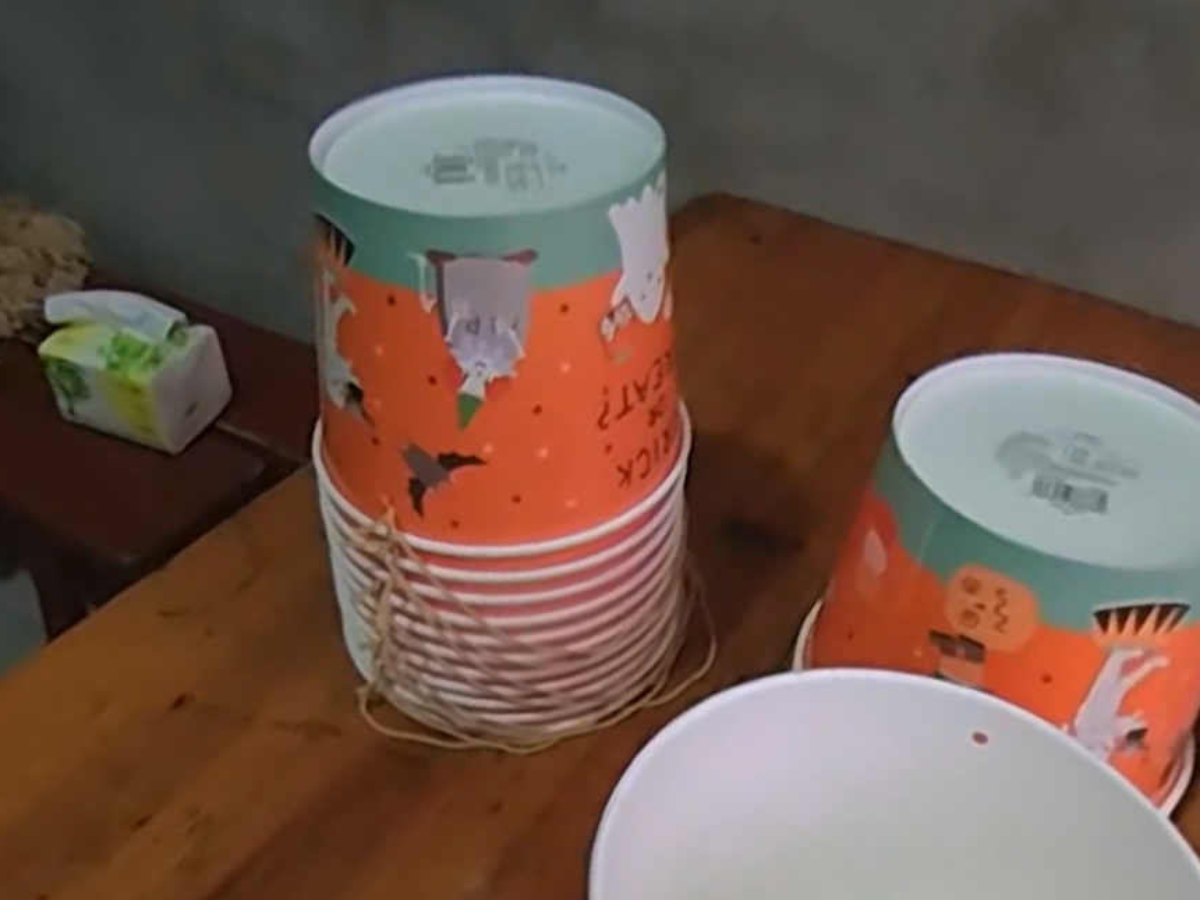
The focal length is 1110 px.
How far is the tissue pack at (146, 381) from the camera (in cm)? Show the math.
Opposite edges: (43, 369), (228, 369)
Physical span ≈ 16.7 cm
Apparent span = 228 − 43 = 185 px
Distance from the camera = focal length × physical span / apparent span = 1110 × 16.7 / 185 = 100.2 cm
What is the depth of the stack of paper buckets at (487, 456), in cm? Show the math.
Opposite edges: (465, 75), (525, 752)
Physical span ≈ 29.2 cm
Apparent span = √((525 − 465)² + (752 − 75)²) = 680 px
Distance from the camera = focal length × physical span / apparent span = 1110 × 29.2 / 680 = 47.7 cm
